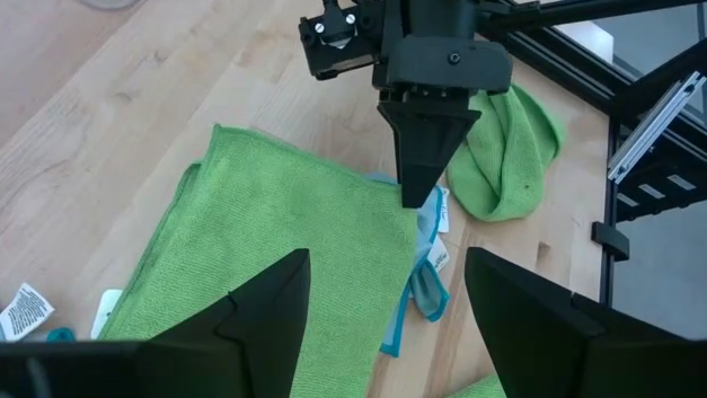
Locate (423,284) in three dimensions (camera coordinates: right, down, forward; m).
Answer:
(0.062, 0.076, 0.322)

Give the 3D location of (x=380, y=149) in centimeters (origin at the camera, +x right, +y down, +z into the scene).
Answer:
(2.8, -5.1, 37.7)

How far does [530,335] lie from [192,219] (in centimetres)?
24.1

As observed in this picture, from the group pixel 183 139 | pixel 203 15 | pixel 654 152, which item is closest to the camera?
pixel 183 139

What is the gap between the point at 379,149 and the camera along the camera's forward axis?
0.377 meters

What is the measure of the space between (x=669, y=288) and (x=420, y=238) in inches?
77.73

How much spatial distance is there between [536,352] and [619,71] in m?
0.622

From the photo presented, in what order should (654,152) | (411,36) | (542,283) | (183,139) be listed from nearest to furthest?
(542,283), (411,36), (183,139), (654,152)

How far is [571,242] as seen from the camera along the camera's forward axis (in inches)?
16.53

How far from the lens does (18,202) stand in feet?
0.852

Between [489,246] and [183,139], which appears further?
[489,246]

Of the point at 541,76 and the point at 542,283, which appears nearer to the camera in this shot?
the point at 542,283

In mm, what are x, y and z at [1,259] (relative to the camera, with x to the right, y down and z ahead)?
(-237, 41, 246)

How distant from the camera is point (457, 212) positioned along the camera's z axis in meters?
0.381

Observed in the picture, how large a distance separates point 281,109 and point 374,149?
0.329ft

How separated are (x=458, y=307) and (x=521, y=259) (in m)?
0.099

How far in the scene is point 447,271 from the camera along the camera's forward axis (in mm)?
354

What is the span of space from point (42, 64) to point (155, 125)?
0.097m

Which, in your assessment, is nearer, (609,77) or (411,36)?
(411,36)

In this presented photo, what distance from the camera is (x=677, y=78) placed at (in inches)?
17.84

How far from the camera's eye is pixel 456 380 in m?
0.319

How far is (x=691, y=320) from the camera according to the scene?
1615mm

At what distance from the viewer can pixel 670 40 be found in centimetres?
229.1
